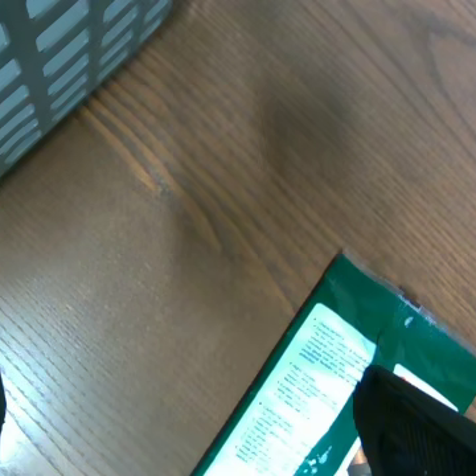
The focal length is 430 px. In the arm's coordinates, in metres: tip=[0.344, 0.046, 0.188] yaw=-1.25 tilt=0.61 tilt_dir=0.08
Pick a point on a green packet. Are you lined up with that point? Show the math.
Green packet: pixel (288, 435)
Spot straight below the gripper: (127, 327)
Gap right in the image ≈ 0.107 m
Gap up in the image ≈ -0.070 m
Image right, in the arm's axes = (cos(yaw), sin(yaw)) = (cos(-1.25), sin(-1.25)) = (0.315, -0.949)
Image up, in the arm's axes = (-sin(yaw), cos(yaw)) = (0.949, 0.315)
Move = gap right × image right + gap up × image up = 0.107 × (0.315, -0.949) + (-0.070) × (0.949, 0.315) = (-0.033, -0.124) m
New position = tip + move = (0.344, 0.046) + (-0.033, -0.124) = (0.311, -0.078) m
Length of the move = √((-0.033)² + (-0.124)²) = 0.128 m
Lined up (within 0.02 m)? 0.128 ≥ 0.02, so no
